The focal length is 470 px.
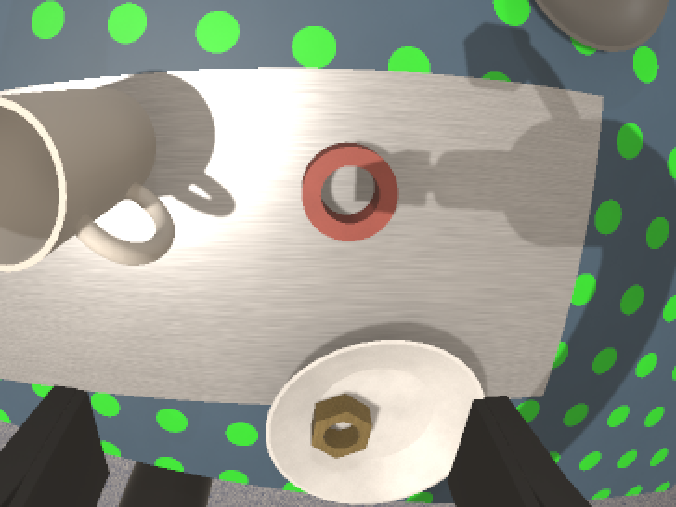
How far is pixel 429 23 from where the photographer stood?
23.8cm

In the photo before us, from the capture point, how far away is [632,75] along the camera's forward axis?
254 millimetres

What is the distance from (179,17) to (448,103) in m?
0.16

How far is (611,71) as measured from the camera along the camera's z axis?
25.3 cm

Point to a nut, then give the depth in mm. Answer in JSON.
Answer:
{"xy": [340, 437], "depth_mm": 315}

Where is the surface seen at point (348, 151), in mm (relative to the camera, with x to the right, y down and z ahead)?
(6, -53, 241)

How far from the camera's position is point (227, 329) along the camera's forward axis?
0.964 feet

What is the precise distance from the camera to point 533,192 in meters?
0.28

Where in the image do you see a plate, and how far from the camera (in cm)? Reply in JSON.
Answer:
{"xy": [402, 409], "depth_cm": 32.2}

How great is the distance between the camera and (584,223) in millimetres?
286

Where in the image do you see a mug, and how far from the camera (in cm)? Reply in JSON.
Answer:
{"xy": [19, 184], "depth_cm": 20.2}

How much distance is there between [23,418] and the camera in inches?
12.39

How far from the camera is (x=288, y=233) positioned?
0.27 meters

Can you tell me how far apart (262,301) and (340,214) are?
0.07 meters

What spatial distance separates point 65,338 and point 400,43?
295 mm

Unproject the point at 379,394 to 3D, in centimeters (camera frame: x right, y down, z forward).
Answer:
(3.1, 9.8, 31.5)

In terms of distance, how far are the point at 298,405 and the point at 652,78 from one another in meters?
0.33
